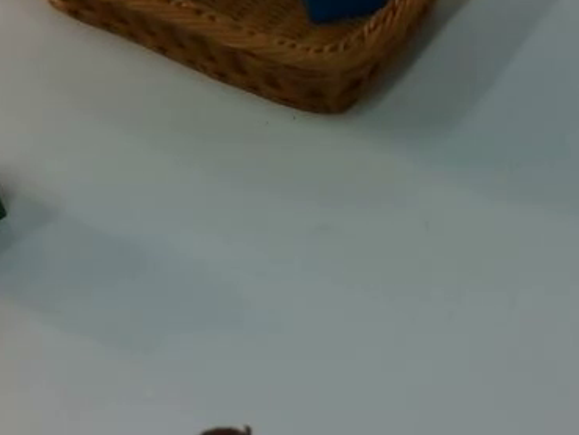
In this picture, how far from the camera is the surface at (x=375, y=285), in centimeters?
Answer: 48.8
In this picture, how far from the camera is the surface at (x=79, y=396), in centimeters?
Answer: 45.3
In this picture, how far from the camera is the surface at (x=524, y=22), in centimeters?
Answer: 62.3
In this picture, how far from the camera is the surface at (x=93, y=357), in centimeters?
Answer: 46.8
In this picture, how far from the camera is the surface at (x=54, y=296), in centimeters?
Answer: 49.5
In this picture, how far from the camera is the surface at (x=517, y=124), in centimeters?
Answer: 56.1
